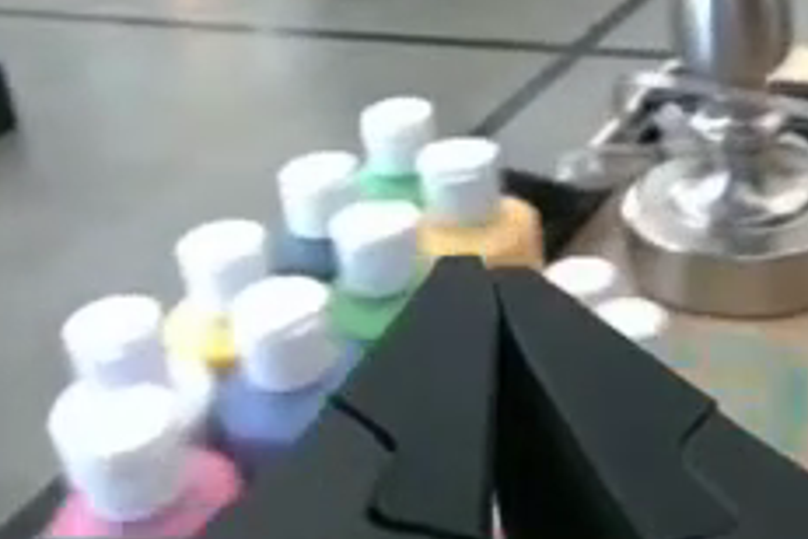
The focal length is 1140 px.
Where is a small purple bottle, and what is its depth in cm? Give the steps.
Position in the image: (271, 400)
Edges: (214, 422), (328, 308)
Apparent size = √((328 - 214)² + (422 - 308)²) = 161 px
Physical size ≈ 4.8 cm
Distance = focal length × physical size / apparent size = 1140 × 4.8 / 161 = 34.0 cm
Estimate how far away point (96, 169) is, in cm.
308.9
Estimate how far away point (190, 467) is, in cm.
29.8
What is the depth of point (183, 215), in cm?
275.8
